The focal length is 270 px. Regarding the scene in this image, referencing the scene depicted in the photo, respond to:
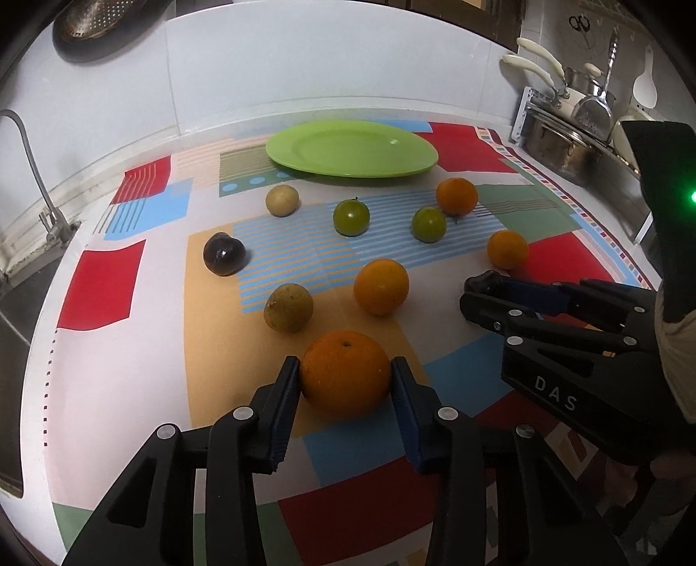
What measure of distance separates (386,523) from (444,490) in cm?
7.1

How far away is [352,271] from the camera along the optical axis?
0.18 meters

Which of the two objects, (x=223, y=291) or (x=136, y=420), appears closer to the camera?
(x=136, y=420)

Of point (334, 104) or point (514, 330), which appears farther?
point (334, 104)

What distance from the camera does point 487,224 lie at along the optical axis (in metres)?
0.23

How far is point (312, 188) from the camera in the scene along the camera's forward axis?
252 mm

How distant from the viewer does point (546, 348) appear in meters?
0.08

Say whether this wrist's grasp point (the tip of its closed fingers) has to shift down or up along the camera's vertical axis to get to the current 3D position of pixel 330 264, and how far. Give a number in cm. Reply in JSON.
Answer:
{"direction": "up", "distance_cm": 5.7}

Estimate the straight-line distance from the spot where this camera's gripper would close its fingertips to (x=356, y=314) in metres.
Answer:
0.04

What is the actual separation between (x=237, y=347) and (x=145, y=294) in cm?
9.7

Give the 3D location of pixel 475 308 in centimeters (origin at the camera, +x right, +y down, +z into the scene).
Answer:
(7.8, 0.8, 14.7)

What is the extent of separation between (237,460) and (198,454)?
0.02 m

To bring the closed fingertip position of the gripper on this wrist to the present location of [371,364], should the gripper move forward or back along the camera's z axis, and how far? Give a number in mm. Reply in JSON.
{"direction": "back", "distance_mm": 32}

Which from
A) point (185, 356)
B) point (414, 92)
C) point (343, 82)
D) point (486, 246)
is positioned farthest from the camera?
point (414, 92)

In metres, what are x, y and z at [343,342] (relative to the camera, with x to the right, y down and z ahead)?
(0.000, 0.018, 0.103)

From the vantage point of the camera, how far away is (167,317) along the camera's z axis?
15.0 cm

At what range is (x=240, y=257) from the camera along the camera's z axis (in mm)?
170

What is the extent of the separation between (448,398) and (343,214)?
0.14 metres

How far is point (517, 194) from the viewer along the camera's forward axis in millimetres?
292

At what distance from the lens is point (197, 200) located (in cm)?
24.2

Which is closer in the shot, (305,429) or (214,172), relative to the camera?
(305,429)

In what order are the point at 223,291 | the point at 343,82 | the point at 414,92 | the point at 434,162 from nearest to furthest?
the point at 223,291, the point at 434,162, the point at 343,82, the point at 414,92

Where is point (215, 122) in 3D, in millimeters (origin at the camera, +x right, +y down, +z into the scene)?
(-199, -265, 312)

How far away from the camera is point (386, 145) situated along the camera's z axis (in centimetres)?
33.1

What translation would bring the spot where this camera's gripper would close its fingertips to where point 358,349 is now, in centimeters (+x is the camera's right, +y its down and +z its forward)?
(0.5, -1.4, -3.0)

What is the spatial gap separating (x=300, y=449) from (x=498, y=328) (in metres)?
0.12

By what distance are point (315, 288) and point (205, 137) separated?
1.094 feet
